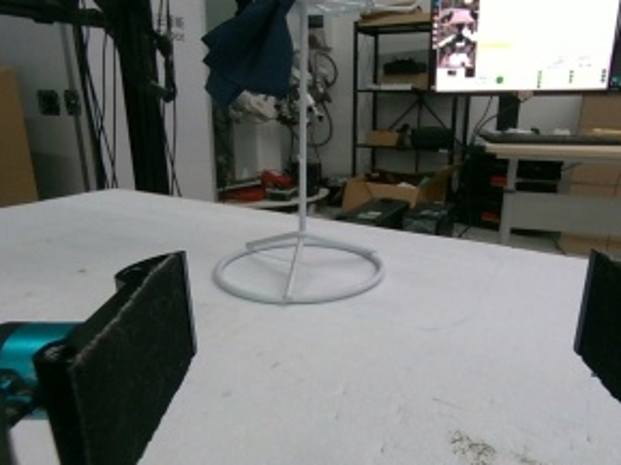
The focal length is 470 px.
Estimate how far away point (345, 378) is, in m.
0.238
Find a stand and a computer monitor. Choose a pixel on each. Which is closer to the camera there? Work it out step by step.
Stand: pixel (275, 241), depth ≈ 41.6 cm
Computer monitor: pixel (510, 46), depth ≈ 157.9 cm
Depths: 41.6 < 157.9
Answer: stand
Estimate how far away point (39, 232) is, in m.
0.487
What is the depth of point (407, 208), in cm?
188.7
